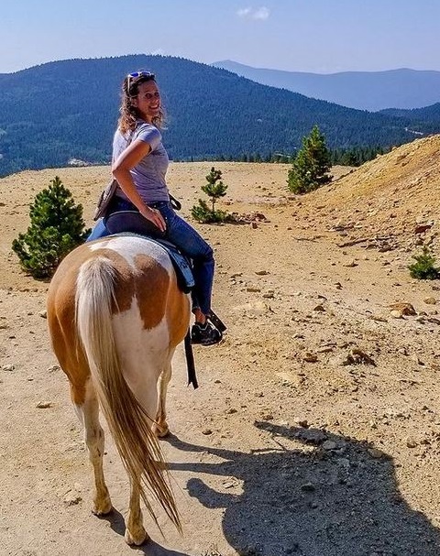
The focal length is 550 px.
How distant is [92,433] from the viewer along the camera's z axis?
3.62 meters

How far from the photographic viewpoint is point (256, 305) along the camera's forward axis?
8.00 meters

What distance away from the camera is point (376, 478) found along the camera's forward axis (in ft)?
13.9

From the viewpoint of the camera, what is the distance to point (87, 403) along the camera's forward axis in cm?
352

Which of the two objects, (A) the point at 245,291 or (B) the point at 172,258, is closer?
(B) the point at 172,258

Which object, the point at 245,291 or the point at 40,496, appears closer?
the point at 40,496

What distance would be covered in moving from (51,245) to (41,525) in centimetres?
761

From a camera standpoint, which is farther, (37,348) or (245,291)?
(245,291)

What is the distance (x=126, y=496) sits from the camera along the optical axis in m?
4.10

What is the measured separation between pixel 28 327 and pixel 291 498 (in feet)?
15.7

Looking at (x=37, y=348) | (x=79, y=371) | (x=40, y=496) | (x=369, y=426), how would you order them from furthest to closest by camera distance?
(x=37, y=348), (x=369, y=426), (x=40, y=496), (x=79, y=371)

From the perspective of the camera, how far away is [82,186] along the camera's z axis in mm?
23359

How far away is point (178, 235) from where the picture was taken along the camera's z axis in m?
4.07

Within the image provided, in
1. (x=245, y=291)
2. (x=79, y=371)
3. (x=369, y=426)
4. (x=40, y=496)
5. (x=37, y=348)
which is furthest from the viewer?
(x=245, y=291)

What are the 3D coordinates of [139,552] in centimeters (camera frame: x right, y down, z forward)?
(-52, 179, 358)

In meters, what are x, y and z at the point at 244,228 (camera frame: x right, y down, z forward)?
(0.67, -1.36, 15.11)

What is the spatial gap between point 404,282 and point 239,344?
170 inches

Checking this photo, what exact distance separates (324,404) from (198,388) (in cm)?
131

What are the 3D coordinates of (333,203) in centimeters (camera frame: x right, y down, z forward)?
(356, -234, 1733)

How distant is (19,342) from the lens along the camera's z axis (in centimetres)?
705

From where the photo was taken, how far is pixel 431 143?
58.5ft

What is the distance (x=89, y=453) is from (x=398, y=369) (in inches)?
145

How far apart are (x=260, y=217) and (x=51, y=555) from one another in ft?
44.9
